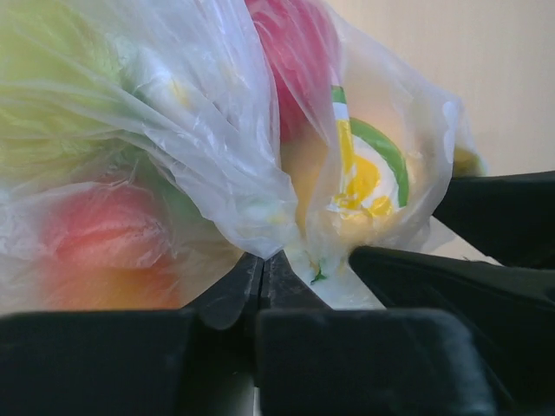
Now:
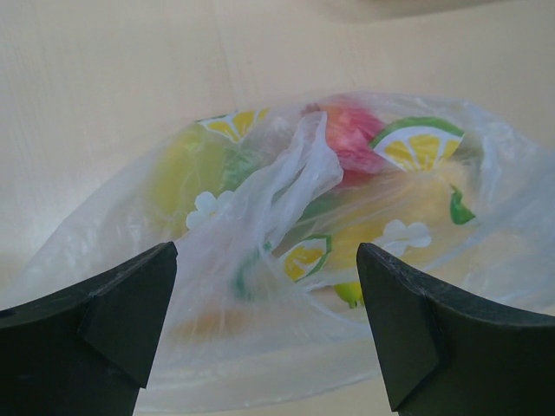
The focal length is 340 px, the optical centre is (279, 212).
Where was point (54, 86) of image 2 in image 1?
out of view
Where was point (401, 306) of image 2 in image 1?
on the gripper
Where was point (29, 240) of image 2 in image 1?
out of view
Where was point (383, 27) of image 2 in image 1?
out of view
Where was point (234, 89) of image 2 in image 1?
out of view
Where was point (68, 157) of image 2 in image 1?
out of view
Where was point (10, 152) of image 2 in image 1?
out of view
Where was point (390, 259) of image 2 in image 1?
on the gripper
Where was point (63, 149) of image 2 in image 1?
out of view
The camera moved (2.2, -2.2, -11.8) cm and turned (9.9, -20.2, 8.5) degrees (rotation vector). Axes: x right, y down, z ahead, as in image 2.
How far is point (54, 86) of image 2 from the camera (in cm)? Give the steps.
Same point in image 1: out of view, so can't triangulate
Depth by eye ≈ 29.7 cm
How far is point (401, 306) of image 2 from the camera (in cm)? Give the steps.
Same point in image 1: it moves with the camera, so can't triangulate
Depth by eye ≈ 10.0 cm
